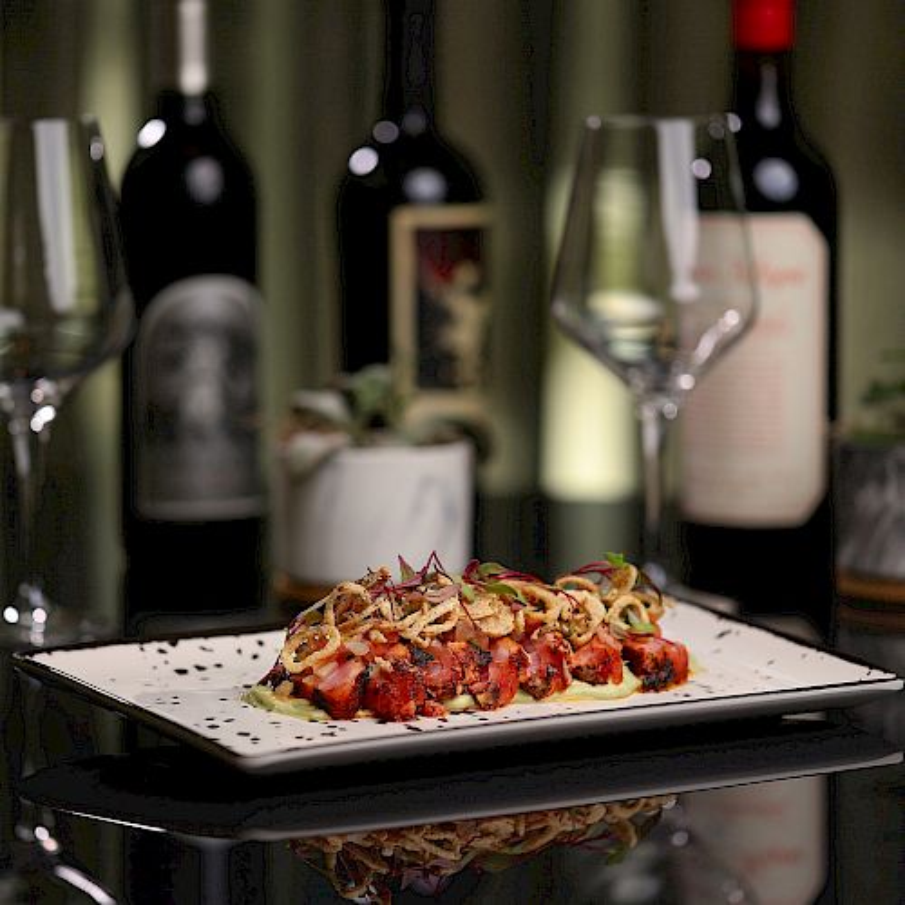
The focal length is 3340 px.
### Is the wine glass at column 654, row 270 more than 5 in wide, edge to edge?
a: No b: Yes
a

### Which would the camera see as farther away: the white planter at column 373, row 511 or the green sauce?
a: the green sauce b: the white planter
b

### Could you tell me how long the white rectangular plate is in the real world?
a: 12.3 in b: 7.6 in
a

